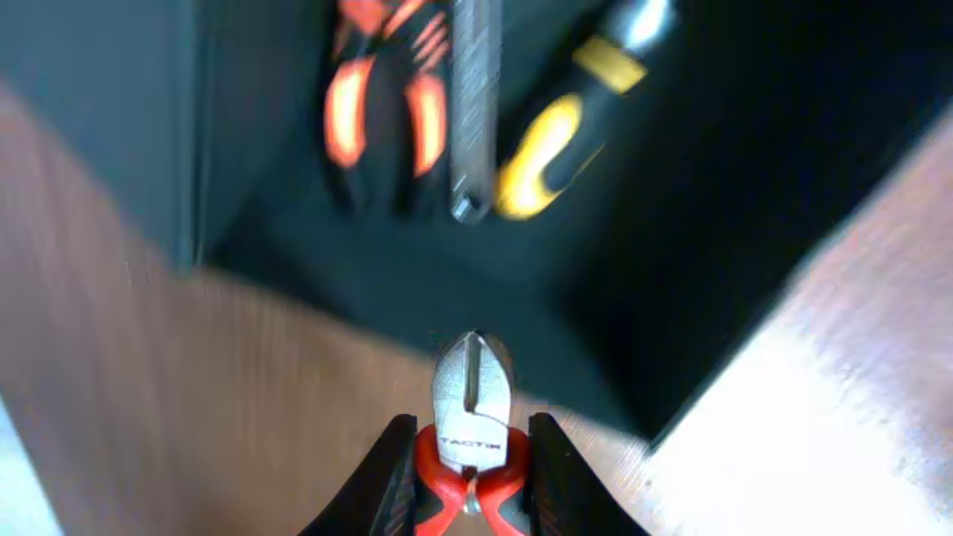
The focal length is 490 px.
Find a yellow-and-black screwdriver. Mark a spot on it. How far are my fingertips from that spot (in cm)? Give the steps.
Where the fingertips would meet: at (472, 439), depth ≈ 9.5 cm
Yellow-and-black screwdriver: at (560, 146), depth ≈ 17.8 cm
Ahead = object depth − fingertip depth = 17.8 − 9.5 = 8.3 cm
Right of the fingertips ≈ 3.2 cm
Down from the fingertips ≈ -7.9 cm
Total distance = √(ahead² + right² + down²) = √(8.3² + 3.2² + (-7.9)²) = 11.9 cm
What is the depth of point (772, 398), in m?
0.254
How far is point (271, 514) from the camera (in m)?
0.410
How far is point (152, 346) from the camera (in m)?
0.327
